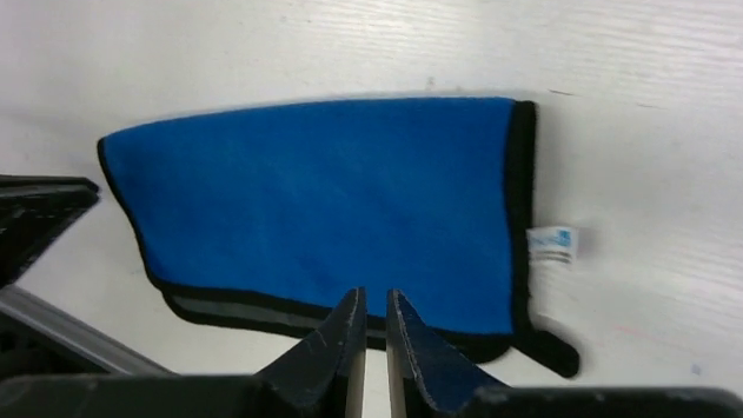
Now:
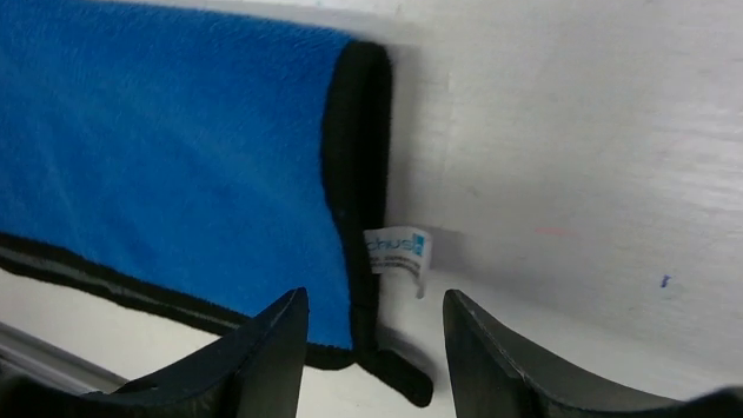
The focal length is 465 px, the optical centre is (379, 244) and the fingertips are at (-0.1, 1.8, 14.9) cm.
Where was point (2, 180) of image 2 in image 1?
[208, 243]
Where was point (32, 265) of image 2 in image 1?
[216, 314]
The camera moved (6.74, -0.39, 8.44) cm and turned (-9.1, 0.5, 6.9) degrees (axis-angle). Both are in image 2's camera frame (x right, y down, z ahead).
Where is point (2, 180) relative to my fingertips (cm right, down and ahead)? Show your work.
Match in image 1: (208, 243)
Lens distortion: small
With the camera's turn undone = (208, 243) rotated by (9.1, -0.5, -6.9) degrees = (198, 190)
Shift in x = 198 - 2 = 196 px
Pixels from centre = 198 - 379 = -181 px
Depth = (focal length * move right - pixels from centre * move ahead) / shift = (465 * 6.74 - (-181) * 8.44) / 196 = (3134.1 - (-1527.64)) / 196 = 4661.74 / 196 = 23.8 cm
Right of the camera ~ -19.6 cm
Down from the camera ~ -3.3 cm
From the fingertips = (right, down, depth) - fingertips = (-19.6, -3.3, 23.8) - (-0.1, 1.8, 14.9) = (-19.5, -5.1, 8.9) cm
Between the fingers? no
